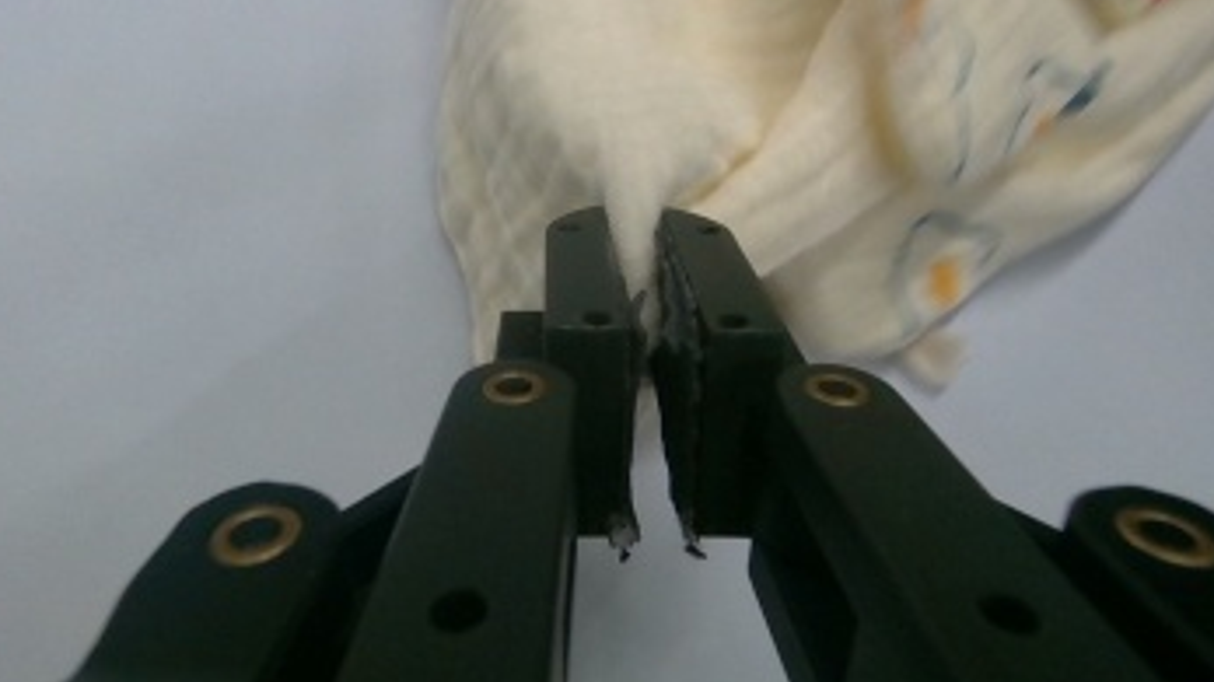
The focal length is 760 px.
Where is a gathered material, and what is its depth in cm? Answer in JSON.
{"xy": [662, 138], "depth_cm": 12.2}
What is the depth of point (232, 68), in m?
0.162
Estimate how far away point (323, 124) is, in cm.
15.9
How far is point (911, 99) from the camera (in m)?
0.124
